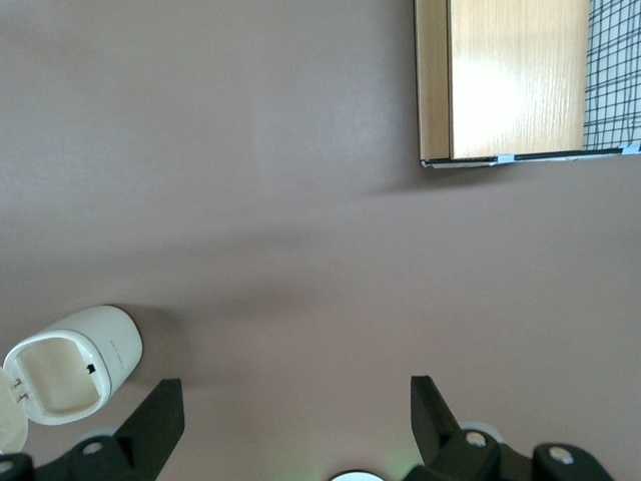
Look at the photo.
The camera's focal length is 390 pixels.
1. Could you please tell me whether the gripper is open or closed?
It is open.
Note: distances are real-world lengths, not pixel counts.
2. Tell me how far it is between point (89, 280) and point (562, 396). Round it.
33 inches
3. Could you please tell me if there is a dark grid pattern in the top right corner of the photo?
Yes, there is a dark grid pattern in the top right corner.
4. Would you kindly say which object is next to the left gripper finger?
A white container with its lid open is next to the left gripper finger.
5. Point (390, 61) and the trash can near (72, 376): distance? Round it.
26 inches
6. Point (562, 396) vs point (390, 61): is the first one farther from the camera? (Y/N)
Y
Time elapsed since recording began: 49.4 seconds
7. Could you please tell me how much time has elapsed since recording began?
49.4 seconds
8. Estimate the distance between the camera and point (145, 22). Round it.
22 inches
